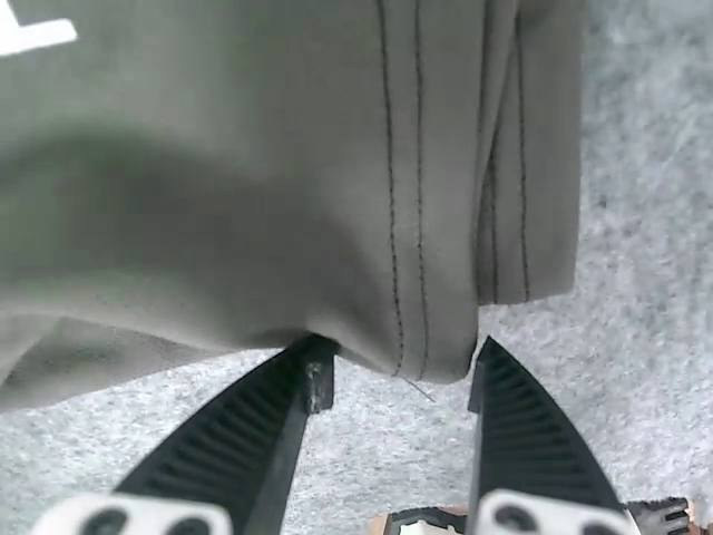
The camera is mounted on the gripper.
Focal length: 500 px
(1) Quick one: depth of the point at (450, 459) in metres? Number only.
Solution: 0.172
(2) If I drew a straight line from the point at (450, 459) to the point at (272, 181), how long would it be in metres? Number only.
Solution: 0.116
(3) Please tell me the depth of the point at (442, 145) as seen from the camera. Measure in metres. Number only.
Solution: 0.104
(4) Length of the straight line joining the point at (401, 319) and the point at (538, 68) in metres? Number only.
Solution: 0.065
